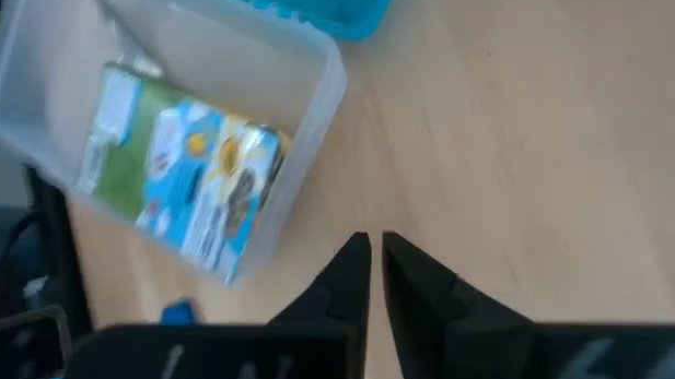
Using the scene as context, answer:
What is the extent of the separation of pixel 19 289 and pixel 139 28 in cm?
19.3

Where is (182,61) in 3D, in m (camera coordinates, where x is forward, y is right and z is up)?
(0.226, -0.100, 0.082)

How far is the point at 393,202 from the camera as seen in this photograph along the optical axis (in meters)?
0.182

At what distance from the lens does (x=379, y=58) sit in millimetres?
186

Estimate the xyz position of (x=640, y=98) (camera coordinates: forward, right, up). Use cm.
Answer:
(15.1, 13.2, 4.0)

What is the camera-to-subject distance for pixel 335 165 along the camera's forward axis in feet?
0.629

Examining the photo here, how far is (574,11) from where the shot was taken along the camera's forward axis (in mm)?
159

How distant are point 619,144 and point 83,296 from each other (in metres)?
0.335

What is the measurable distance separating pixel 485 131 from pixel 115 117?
0.190 m

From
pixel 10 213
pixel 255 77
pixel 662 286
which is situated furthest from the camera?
pixel 10 213

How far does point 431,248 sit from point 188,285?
15.0cm

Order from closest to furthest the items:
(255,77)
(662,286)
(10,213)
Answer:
(662,286), (255,77), (10,213)

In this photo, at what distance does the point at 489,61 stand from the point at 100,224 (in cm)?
26.5

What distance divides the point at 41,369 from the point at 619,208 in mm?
334

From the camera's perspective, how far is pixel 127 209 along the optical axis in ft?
0.595

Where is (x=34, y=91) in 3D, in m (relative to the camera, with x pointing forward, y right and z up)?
(0.266, -0.229, 0.075)

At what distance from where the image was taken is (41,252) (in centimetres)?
25.4

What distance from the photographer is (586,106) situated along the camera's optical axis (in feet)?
0.515

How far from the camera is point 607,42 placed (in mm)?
155

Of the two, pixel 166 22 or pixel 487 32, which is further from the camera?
pixel 166 22

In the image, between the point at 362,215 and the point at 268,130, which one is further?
the point at 362,215

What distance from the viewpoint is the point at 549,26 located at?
16.2 cm

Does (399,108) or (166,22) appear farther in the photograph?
(166,22)
